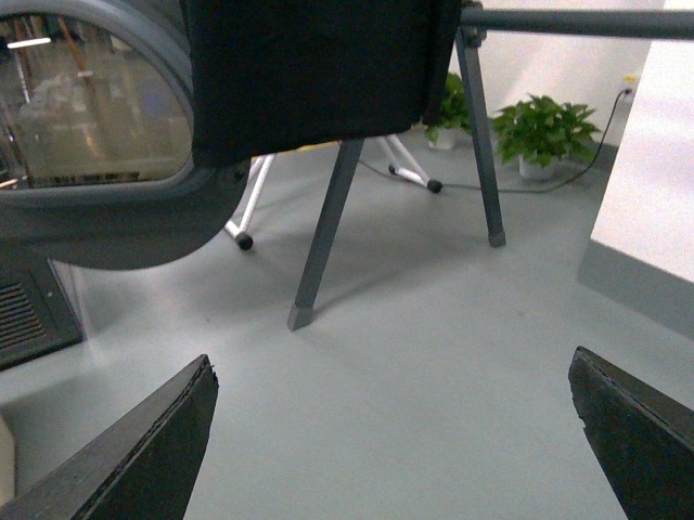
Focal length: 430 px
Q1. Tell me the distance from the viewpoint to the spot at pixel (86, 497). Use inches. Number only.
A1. 2.4

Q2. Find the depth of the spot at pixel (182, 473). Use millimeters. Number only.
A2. 85

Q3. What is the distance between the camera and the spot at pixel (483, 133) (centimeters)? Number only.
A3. 102.2

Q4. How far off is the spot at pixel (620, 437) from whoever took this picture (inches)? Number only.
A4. 3.3

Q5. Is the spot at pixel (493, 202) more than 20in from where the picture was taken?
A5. Yes

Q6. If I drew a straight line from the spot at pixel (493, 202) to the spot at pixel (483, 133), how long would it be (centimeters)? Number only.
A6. 19.4

